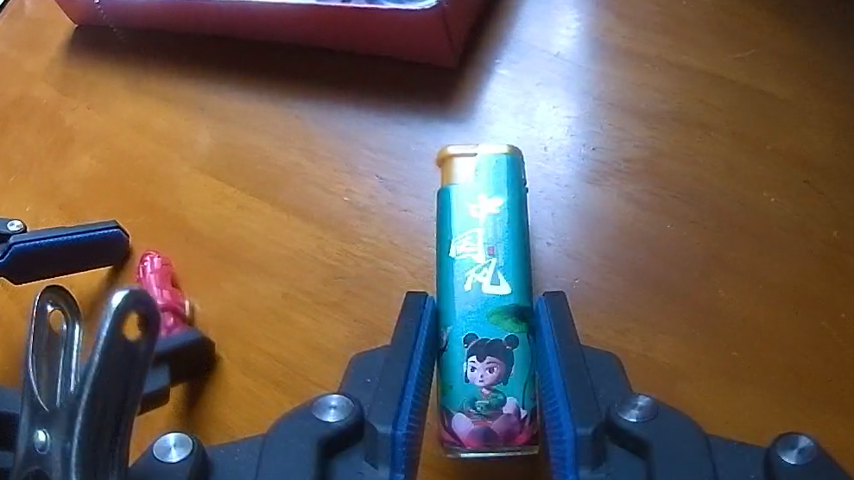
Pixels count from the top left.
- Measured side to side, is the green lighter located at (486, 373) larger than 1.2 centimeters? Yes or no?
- Yes.
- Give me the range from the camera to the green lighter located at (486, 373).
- Depth: 115 millimeters.
